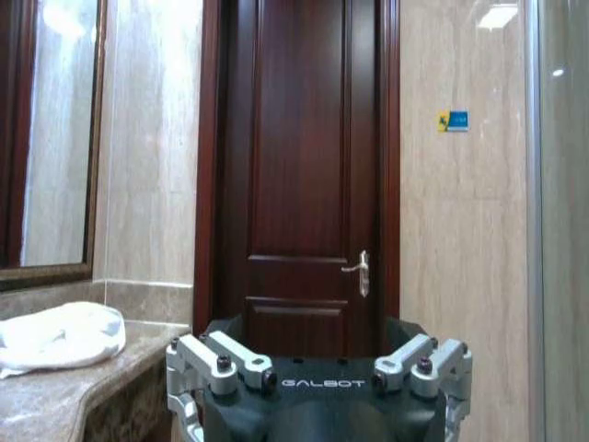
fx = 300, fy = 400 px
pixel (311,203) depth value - 4.1 feet.
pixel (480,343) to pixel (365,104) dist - 2.8 feet.
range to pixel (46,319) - 2.6 feet.
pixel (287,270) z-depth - 4.1 feet.
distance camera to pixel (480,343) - 3.8 feet.
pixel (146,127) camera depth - 4.0 feet.
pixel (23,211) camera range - 3.9 feet.
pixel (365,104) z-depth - 4.1 feet.
